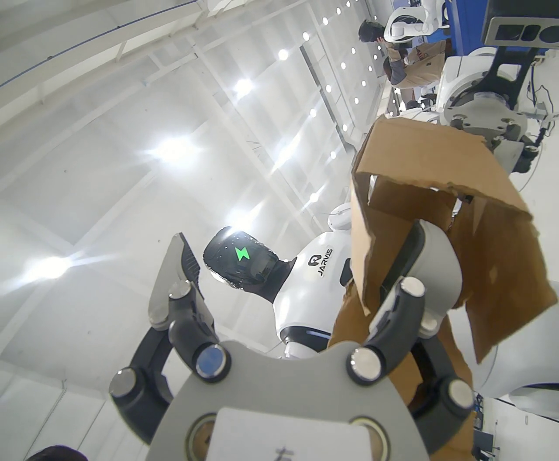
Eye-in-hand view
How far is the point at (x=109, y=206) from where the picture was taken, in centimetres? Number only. 312.2
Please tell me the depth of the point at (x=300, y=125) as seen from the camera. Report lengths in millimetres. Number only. 5446
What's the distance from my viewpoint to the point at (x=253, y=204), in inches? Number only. 180.3
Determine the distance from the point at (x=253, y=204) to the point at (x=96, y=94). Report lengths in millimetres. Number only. 3228
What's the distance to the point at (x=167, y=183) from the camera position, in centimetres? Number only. 358.7
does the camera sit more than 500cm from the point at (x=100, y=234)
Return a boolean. False
